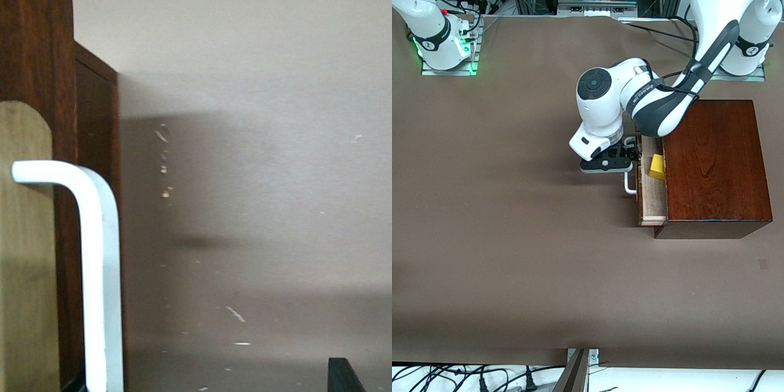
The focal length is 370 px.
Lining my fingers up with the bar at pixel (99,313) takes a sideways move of 4 cm to the left.
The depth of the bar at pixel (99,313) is 12 cm.
